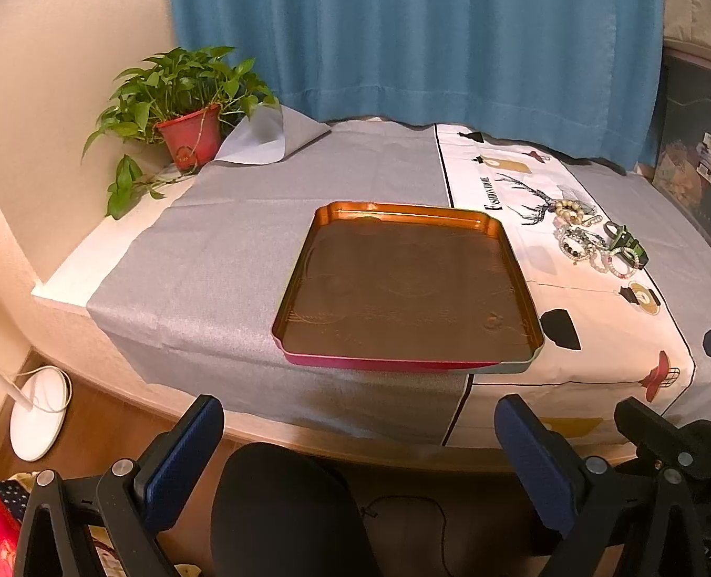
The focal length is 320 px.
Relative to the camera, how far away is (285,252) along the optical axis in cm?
39.4

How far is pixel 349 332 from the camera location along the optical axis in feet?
0.98

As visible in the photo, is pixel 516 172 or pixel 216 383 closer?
pixel 216 383

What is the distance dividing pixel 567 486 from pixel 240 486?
22.3cm

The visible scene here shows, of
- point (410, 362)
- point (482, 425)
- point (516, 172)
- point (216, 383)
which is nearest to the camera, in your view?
point (410, 362)

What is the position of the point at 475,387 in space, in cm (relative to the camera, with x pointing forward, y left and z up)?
(27.5, -11.2, -9.1)

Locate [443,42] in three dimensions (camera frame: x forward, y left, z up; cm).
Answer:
(57.6, -20.4, 58.0)

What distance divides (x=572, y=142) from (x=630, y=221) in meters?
0.26

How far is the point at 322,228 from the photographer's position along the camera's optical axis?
42.6cm

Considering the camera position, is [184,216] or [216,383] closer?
[216,383]

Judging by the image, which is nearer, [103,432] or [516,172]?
[516,172]

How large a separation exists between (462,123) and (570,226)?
1.483ft

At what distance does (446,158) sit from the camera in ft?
1.98

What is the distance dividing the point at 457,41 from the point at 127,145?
79.7 cm

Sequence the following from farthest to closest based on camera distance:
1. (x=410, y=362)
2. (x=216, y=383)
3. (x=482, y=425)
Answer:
1. (x=216, y=383)
2. (x=482, y=425)
3. (x=410, y=362)

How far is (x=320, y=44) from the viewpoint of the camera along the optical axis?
59.2cm

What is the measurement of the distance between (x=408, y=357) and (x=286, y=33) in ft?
2.48

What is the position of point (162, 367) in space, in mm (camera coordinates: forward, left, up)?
(391, 275, -109)

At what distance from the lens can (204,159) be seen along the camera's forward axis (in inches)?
24.61

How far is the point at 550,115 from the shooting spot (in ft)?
1.92

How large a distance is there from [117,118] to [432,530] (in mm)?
1091

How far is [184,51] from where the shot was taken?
20.02 inches

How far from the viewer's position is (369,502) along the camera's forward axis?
601 mm
